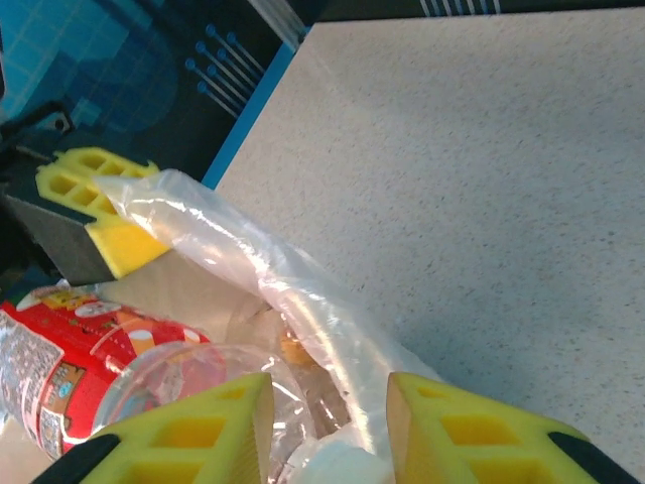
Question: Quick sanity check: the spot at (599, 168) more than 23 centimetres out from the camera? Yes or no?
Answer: yes

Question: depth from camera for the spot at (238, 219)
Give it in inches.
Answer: 5.8

